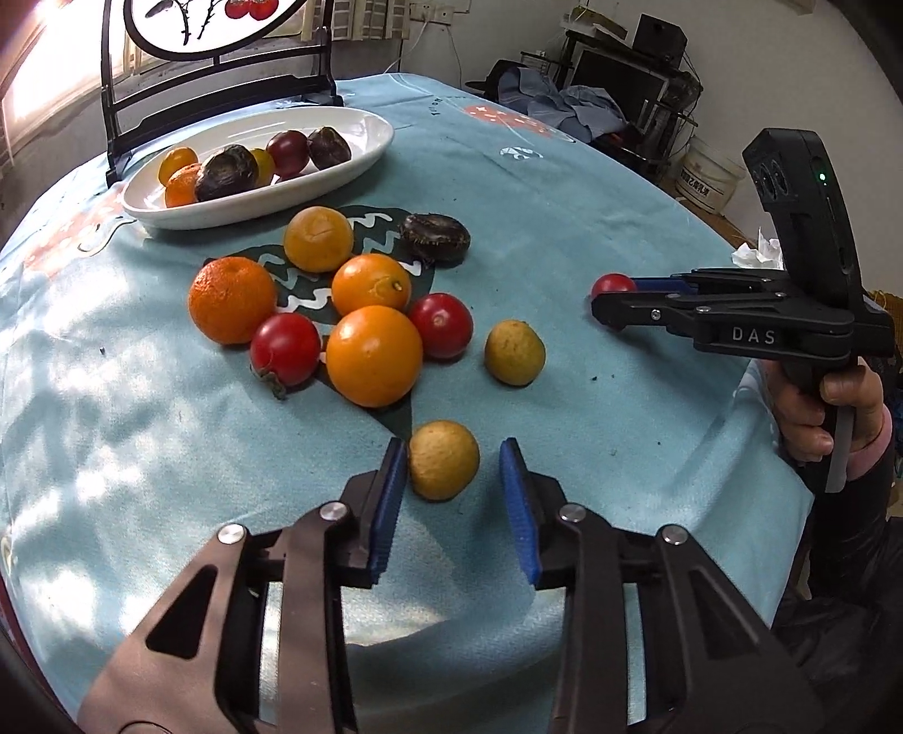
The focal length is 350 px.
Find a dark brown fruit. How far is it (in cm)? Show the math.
Position in the image: (435, 237)
Endpoints: (400, 234), (469, 245)
Size in pixels = √((469 − 400)² + (245 − 234)²) = 70 px
Physical size ≈ 4.1 cm
Distance = focal length × physical size / size in pixels = 350 × 4.1 / 70 = 20.5 cm
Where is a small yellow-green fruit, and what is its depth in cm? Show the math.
Position in the image: (444, 460)
Endpoints: (409, 461), (480, 461)
Size in pixels = 480 − 409 = 71 px
Physical size ≈ 2.4 cm
Distance = focal length × physical size / size in pixels = 350 × 2.4 / 71 = 11.8 cm
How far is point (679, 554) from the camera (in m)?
0.06
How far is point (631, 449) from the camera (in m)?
0.14
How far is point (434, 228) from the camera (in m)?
0.19
